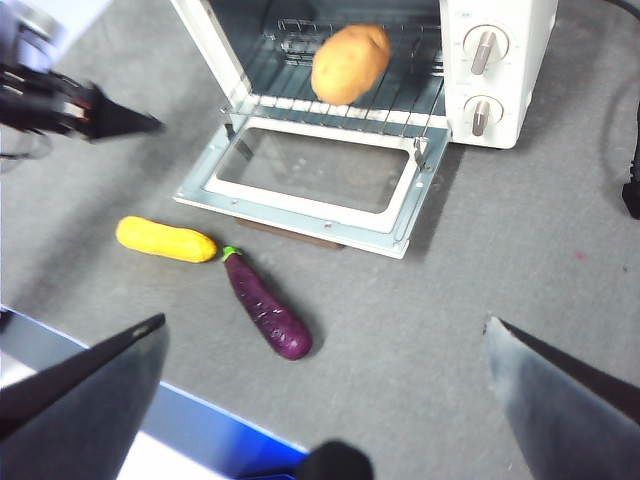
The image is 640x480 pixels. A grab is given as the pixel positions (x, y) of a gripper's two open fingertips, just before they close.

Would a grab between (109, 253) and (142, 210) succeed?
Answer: No

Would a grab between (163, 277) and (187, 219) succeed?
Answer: Yes

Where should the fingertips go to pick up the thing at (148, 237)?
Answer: [[160, 267], [173, 224]]

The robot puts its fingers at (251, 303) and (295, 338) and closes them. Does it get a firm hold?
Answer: No

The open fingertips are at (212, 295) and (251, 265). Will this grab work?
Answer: No

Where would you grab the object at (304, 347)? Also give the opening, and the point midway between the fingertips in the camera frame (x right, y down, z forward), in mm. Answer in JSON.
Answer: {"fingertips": [[240, 318], [279, 284]], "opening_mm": 54, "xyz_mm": [-72, 67, 477]}

